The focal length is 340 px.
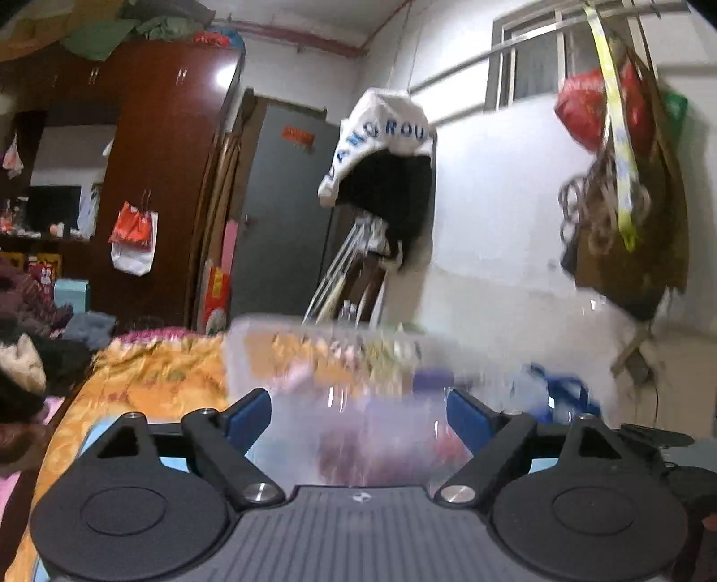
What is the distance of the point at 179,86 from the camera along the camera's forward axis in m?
1.67

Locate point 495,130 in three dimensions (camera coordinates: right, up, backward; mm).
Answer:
(521, 709, -1041)

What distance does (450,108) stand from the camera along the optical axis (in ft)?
4.25

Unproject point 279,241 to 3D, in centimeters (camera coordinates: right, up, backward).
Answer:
(-63.1, 61.6, -259.5)

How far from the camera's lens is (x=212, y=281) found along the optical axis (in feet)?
7.63

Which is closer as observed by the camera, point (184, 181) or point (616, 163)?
point (616, 163)

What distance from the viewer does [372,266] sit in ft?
5.83

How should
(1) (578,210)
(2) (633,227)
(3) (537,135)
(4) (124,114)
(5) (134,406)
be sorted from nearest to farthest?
(2) (633,227) < (1) (578,210) < (5) (134,406) < (3) (537,135) < (4) (124,114)

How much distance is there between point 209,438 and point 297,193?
2.71 meters

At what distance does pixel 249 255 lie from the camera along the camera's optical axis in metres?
2.53

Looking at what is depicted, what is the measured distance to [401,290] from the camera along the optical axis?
5.146ft

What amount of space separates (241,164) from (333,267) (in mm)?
1274

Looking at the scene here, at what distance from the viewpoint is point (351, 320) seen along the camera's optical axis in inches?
67.04

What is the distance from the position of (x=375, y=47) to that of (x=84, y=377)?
3081 millimetres

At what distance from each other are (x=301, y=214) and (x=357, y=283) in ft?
3.54

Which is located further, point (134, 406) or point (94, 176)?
point (94, 176)

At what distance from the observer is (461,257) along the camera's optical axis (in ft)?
3.94

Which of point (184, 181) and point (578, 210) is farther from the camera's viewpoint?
point (184, 181)

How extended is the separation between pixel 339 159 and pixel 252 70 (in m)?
2.08

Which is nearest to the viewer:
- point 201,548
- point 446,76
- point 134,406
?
point 201,548

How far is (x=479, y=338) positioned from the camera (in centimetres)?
107.7

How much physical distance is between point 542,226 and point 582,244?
0.38 metres

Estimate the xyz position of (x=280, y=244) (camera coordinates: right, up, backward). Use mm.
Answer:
(-621, 595, -2605)
